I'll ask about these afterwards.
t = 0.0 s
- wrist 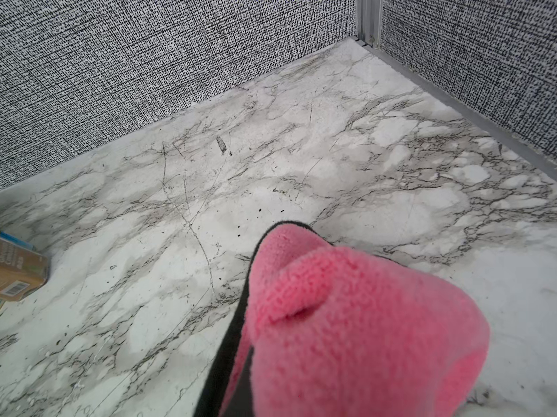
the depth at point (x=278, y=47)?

About 0.424 metres

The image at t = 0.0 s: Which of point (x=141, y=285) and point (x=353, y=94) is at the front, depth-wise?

Point (x=141, y=285)

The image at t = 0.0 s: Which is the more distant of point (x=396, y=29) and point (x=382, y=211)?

Point (x=396, y=29)

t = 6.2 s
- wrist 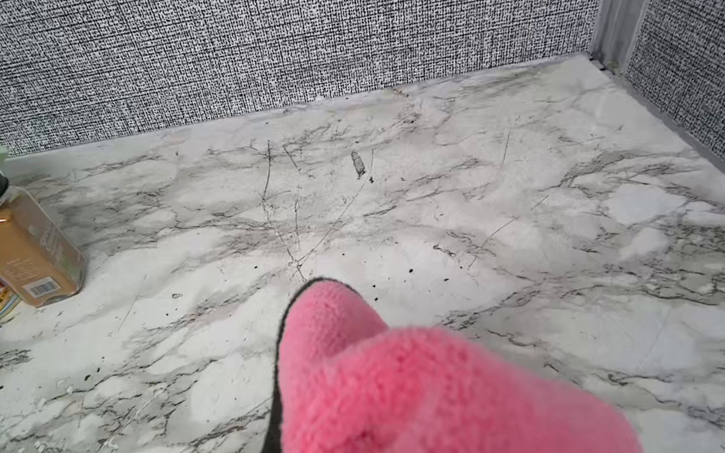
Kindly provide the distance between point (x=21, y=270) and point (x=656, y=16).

About 0.673 metres

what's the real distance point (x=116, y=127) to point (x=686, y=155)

About 0.656 metres

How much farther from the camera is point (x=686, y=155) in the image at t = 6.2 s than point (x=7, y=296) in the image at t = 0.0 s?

0.069 metres

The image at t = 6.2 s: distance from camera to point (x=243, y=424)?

About 0.230 metres

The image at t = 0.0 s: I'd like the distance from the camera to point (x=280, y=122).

About 0.359 metres

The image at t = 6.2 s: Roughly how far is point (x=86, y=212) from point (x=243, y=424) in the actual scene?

About 0.323 metres

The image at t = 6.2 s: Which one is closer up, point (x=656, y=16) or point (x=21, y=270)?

Point (x=21, y=270)

